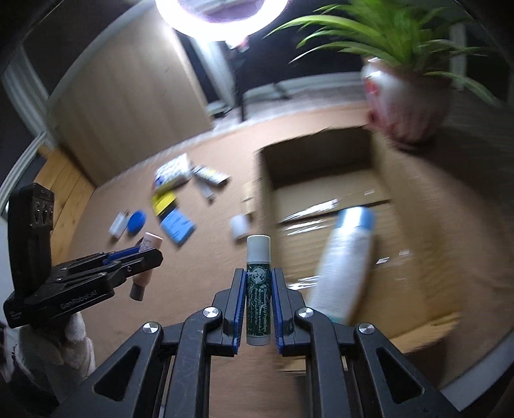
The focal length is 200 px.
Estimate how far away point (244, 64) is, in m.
0.352
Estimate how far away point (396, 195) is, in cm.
19.7
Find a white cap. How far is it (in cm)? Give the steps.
Pixel: (257, 244)
Endpoints: (258, 262), (259, 235)
Size in the image = √((259 - 258)² + (262 - 235)²) = 27 px
Physical size ≈ 1.7 cm
Distance from the camera = focal length × physical size / size in the image = 200 × 1.7 / 27 = 12.6 cm
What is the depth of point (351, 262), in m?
0.166
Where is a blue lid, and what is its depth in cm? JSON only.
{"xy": [356, 216], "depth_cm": 19.4}
